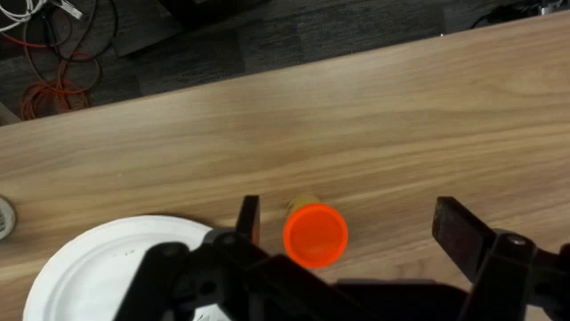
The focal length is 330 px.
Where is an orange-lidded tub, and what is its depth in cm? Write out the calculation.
Position in the image: (316, 235)
Endpoints: (284, 226), (347, 240)
Span in pixels = √((347 − 284)² + (240 − 226)²) = 65 px
Real span ≈ 5.1 cm
Depth = focal length × real span / span in pixels = 330 × 5.1 / 65 = 25.9 cm
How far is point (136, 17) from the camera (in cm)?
126.4
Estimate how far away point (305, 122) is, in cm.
29.3
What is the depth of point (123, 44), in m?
1.23
